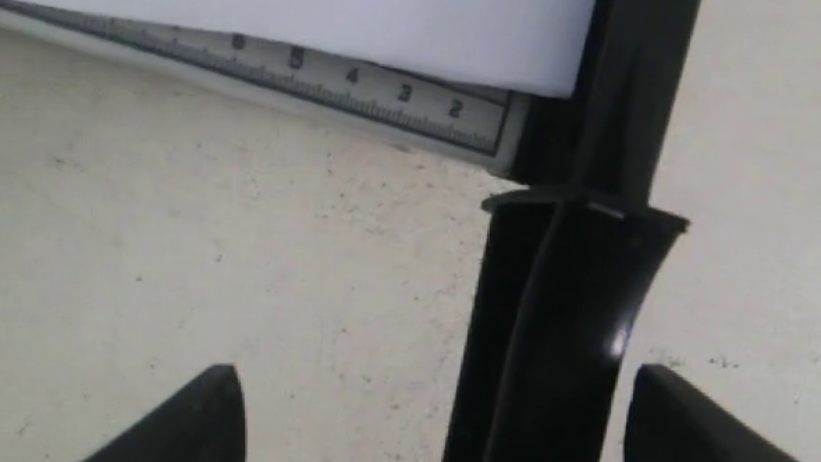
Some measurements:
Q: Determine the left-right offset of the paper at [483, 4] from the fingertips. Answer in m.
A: The left/right gap between the gripper fingers and the paper at [483, 4] measures 0.008 metres right.
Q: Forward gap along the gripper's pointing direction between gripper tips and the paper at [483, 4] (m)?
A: The forward distance from the fingertips along the approach axis to the paper at [483, 4] is 0.028 metres.
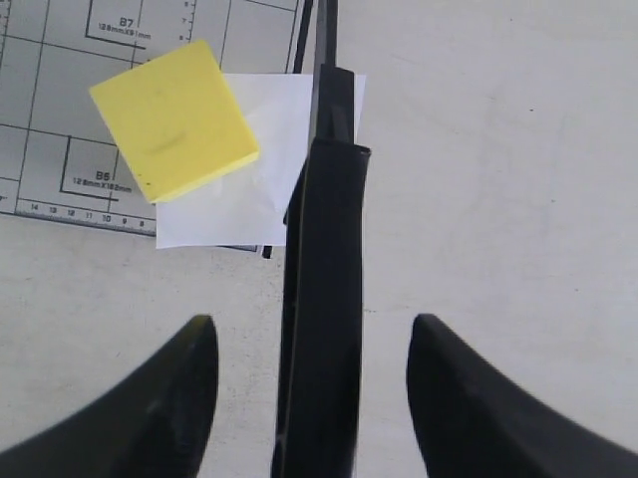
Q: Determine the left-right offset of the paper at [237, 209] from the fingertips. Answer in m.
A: The left/right gap between the gripper fingers and the paper at [237, 209] measures 0.046 metres left.
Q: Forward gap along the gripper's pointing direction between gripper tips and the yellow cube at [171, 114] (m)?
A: The forward distance from the fingertips along the approach axis to the yellow cube at [171, 114] is 0.140 metres.
